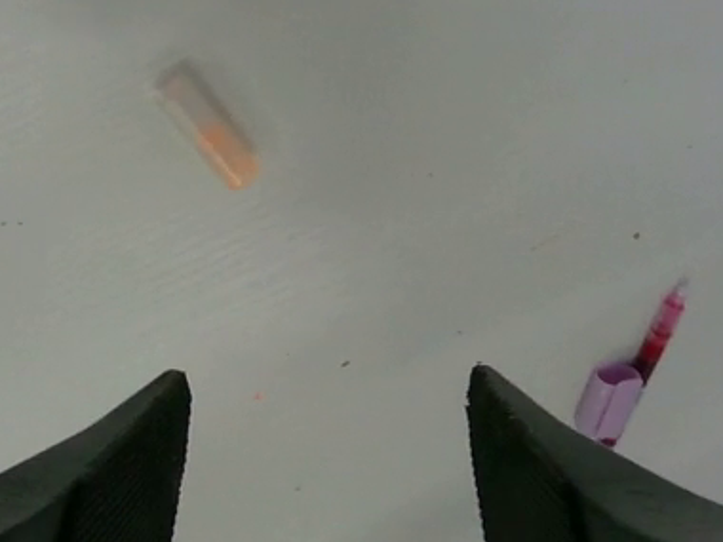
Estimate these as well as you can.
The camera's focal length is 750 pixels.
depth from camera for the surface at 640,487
Depth: 3.4 in.
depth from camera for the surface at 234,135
Depth: 9.5 in.
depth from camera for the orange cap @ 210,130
Depth: 9.3 in.
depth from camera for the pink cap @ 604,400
Depth: 14.7 in.
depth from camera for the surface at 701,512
Depth: 3.1 in.
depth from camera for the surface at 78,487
Depth: 3.4 in.
